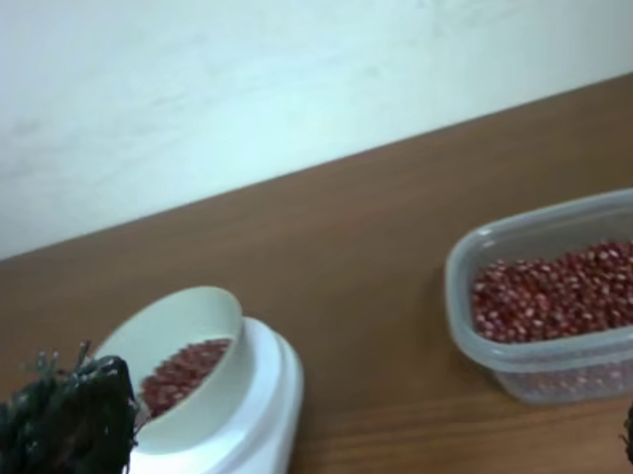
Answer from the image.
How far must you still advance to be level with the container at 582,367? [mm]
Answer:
About 134mm
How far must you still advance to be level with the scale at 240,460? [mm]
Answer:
About 158mm
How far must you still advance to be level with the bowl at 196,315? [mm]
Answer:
About 254mm
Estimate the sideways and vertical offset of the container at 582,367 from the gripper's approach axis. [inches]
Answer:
3.8in right and 4.6in down
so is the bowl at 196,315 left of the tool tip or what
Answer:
Yep
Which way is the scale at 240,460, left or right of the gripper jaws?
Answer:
Left
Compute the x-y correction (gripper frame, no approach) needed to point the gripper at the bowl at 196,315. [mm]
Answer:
151mm left and 179mm down
